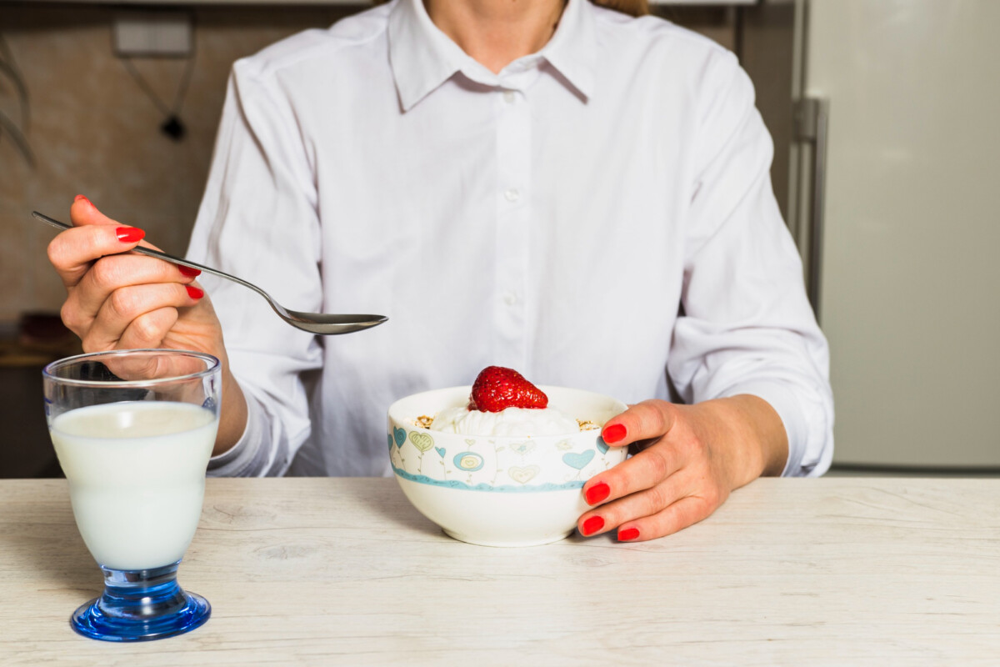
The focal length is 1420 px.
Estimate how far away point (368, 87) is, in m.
1.120
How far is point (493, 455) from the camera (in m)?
0.732
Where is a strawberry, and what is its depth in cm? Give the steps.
Pixel: (504, 391)
Edge pixels: (472, 388), (548, 397)
Span in the image = √((548 − 472)² + (397 − 388)²) = 77 px
True span ≈ 4.2 cm
Distance = focal length × true span ÷ span in the image = 1420 × 4.2 ÷ 77 = 77.5 cm
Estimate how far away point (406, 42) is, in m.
1.116
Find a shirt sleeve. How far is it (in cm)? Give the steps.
Pixel: (746, 280)
Edge pixels: (713, 58), (788, 475)
Span in the image = √((788 − 713)² + (475 − 58)²) = 424 px
True span ≈ 32.6 cm
Distance = focal length × true span ÷ span in the image = 1420 × 32.6 ÷ 424 = 109.2 cm
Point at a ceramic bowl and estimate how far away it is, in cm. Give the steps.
Pixel: (499, 470)
Edge pixels: (393, 468), (619, 462)
Span in the image = √((619 − 393)² + (468 − 462)²) = 226 px
True span ≈ 11.8 cm
Distance = focal length × true span ÷ span in the image = 1420 × 11.8 ÷ 226 = 74.1 cm
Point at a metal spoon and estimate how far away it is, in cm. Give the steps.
Pixel: (283, 313)
Edge pixels: (31, 214), (376, 325)
Span in the image = √((376 − 31)² + (325 − 214)²) = 362 px
True span ≈ 21.2 cm
Distance = focal length × true span ÷ span in the image = 1420 × 21.2 ÷ 362 = 83.2 cm
